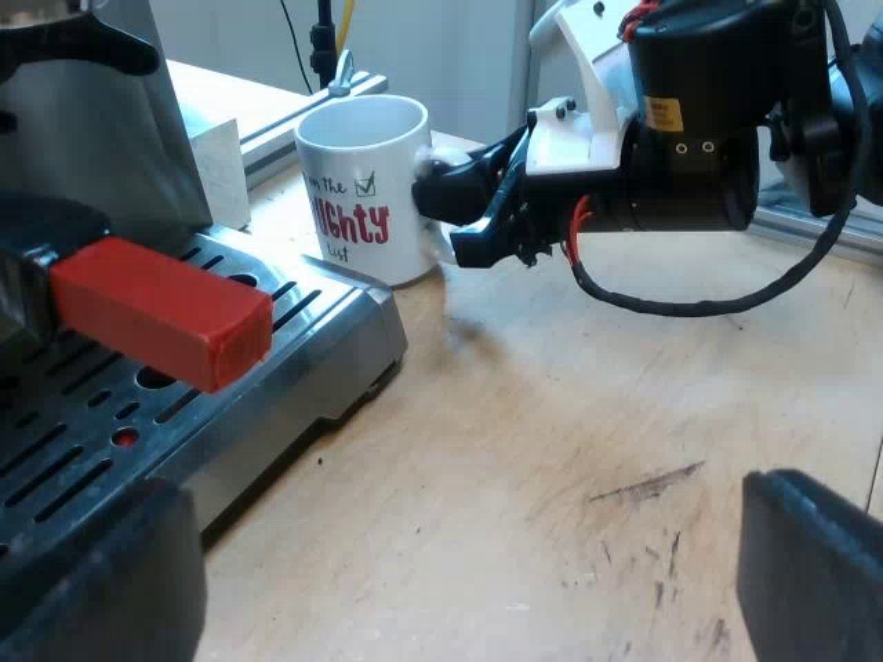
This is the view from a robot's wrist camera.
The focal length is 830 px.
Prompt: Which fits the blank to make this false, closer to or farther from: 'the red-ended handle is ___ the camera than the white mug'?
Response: Farther from

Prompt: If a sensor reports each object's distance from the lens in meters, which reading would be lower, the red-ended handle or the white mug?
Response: The red-ended handle

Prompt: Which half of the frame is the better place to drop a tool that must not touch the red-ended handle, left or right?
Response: Right

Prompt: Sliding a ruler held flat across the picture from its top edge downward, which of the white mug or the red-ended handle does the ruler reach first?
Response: The white mug

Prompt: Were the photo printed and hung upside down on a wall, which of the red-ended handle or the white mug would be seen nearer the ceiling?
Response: The red-ended handle

